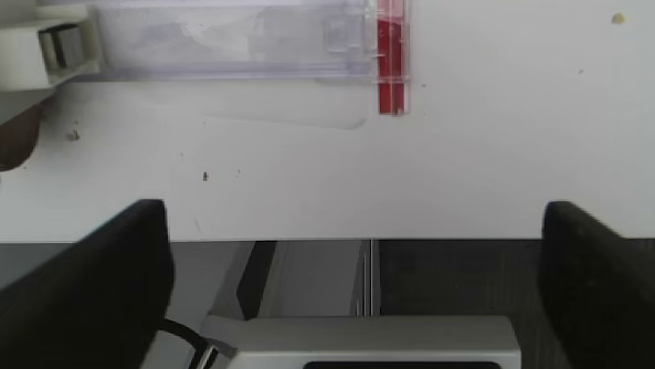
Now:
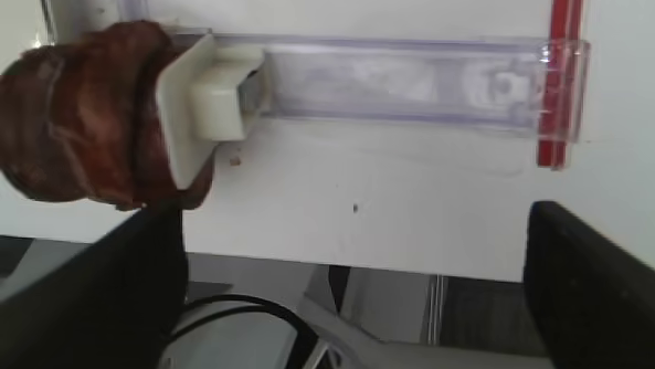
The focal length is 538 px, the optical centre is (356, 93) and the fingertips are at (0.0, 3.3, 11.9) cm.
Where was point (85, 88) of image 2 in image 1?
out of view
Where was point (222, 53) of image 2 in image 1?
[42, 10]
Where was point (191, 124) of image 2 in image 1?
out of view
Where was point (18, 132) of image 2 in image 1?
out of view
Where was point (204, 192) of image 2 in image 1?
[20, 156]
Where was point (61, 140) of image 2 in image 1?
out of view
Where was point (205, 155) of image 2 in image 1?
[18, 110]
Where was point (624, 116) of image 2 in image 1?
[454, 56]
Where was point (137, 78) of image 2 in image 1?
out of view
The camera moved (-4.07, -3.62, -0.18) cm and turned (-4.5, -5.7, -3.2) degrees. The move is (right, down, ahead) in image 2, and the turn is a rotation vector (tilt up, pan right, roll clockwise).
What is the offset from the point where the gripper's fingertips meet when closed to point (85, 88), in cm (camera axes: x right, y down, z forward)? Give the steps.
In image 1: out of view, so can't triangulate
Depth by eye ≈ 16.1 cm
Right of the camera = (x - centre x) · depth / focal length = (85 - 356) · 16.1 / 538 = -8.1 cm
Down from the camera = (y - centre y) · depth / focal length = (88 - 93) · 16.1 / 538 = -0.1 cm
Offset = (right, down, depth) - fingertips = (-8.1, -0.1, 16.1) - (0.0, 3.3, 11.9) = (-8.1, -3.4, 4.2) cm
Is that point where the fingertips would close? no
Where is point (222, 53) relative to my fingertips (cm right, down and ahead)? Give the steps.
In image 1: (42, 10)
Lens distortion: small
Without the rotation = (42, 10) rotated by (4.5, 5.7, 3.2) degrees = (112, -44)
Parallax in x = 112 - 222 = -110 px
Pixels from centre = 112 - 356 = -244 px
Depth = (focal length · move right - pixels from centre · move ahead) / parallax = (538 · (-4.07) - (-244) · (-0.18)) / (-110) = (-2189.66 - 43.92) / (-110) = -2233.58 / (-110) = 20.3 cm
Right of the camera = (x - centre x) · depth / focal length = (222 - 356) · 20.3 / 538 = -5.1 cm
Down from the camera = (y - centre y) · depth / focal length = (53 - 93) · 20.3 / 538 = -1.5 cm
Offset = (right, down, depth) - fingertips = (-5.1, -1.5, 20.3) - (0.0, 3.3, 11.9) = (-5.1, -4.8, 8.4) cm
Is that point where the fingertips would close? no
